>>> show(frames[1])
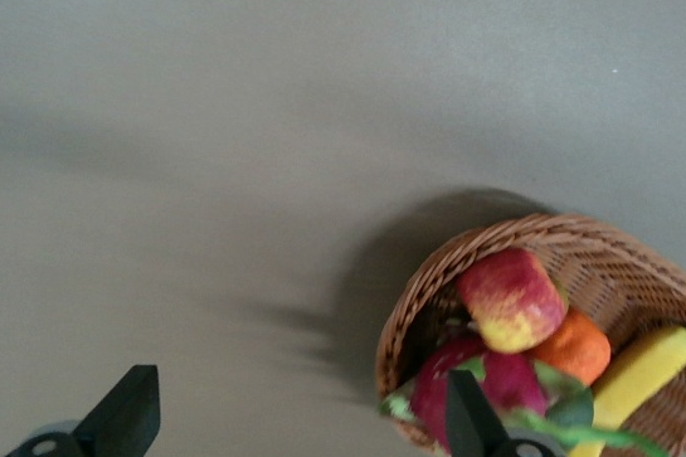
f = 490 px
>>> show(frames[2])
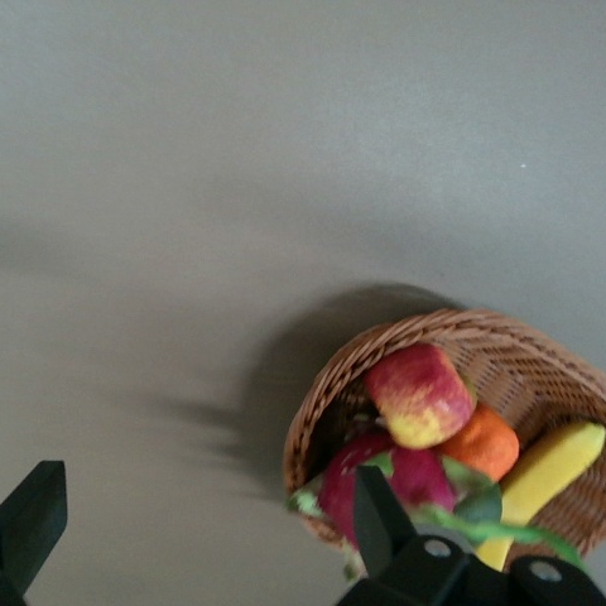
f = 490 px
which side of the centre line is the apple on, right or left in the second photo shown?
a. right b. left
a
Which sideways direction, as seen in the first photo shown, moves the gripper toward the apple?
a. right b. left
a
